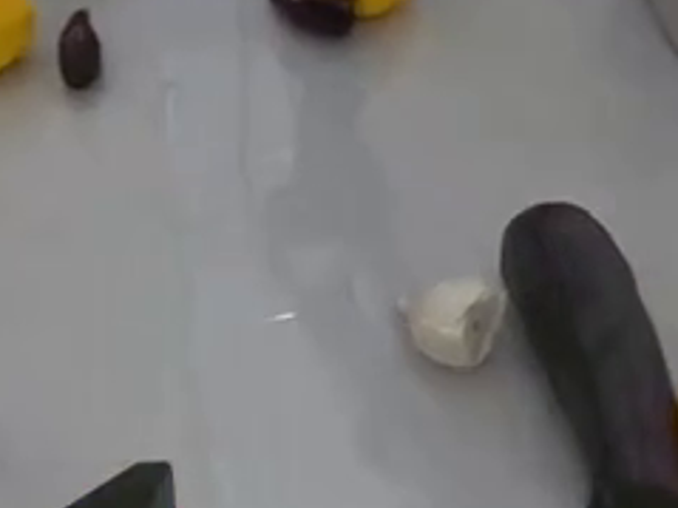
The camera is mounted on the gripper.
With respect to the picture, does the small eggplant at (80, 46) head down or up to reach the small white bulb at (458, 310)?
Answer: down
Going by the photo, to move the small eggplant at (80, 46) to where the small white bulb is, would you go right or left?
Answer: right
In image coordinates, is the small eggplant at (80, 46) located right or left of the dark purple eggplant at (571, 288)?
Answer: left
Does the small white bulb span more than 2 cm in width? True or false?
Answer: true
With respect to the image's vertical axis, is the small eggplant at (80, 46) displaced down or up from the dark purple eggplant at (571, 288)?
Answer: up
